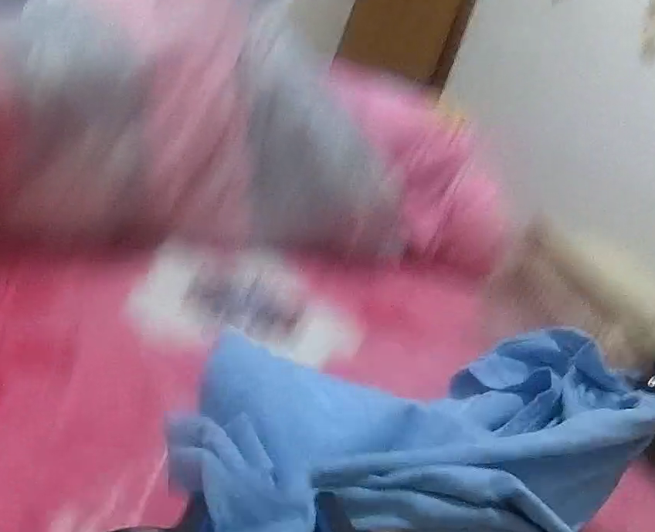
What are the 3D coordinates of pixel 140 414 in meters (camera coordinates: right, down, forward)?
(-0.123, 0.096, 0.359)

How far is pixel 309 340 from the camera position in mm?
568

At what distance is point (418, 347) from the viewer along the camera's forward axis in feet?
2.166

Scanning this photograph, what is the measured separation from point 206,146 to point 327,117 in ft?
0.631

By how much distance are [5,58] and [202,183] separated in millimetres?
272

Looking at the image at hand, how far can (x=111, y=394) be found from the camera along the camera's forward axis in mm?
367

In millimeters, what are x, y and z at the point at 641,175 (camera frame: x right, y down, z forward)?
(981, -318, 1609)

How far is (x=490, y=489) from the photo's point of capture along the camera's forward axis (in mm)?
148

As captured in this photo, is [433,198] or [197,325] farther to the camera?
[433,198]

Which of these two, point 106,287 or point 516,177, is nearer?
point 106,287

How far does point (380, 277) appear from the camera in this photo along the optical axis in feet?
2.858

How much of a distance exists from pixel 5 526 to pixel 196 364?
0.785ft

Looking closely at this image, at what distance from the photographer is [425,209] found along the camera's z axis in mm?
959

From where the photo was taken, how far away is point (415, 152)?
0.924 meters

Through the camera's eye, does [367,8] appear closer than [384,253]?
No

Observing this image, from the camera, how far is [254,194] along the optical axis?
68.2 cm

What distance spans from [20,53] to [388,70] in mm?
2409
